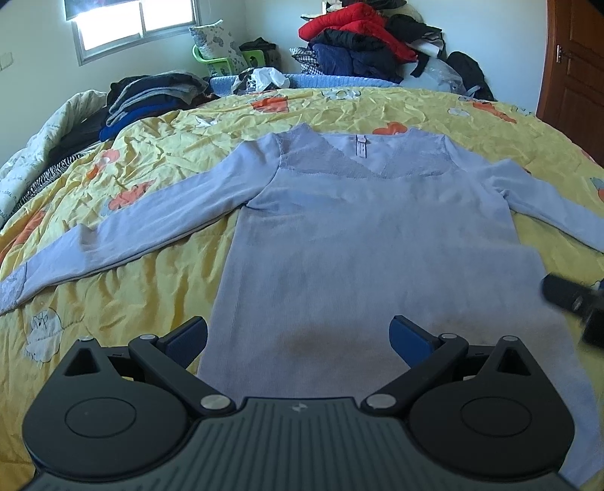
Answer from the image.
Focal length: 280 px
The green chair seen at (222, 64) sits 1.66 meters from the camera.
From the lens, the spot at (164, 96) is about 0.57 meters away.
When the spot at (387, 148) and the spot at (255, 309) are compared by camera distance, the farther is the spot at (387, 148).
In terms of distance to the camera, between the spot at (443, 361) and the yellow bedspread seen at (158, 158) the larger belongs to the yellow bedspread seen at (158, 158).
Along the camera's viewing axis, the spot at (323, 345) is 0.18 meters out.
